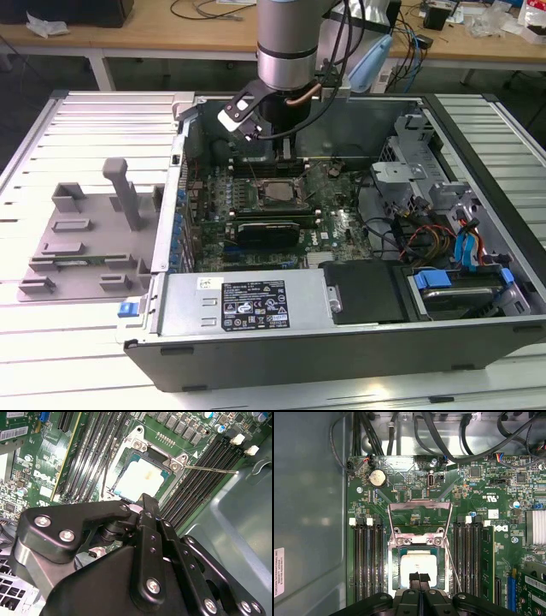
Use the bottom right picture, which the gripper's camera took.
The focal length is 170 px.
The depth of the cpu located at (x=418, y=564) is 205 mm.
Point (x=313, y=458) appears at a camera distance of 147 mm.
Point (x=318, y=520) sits 156 mm from the camera.
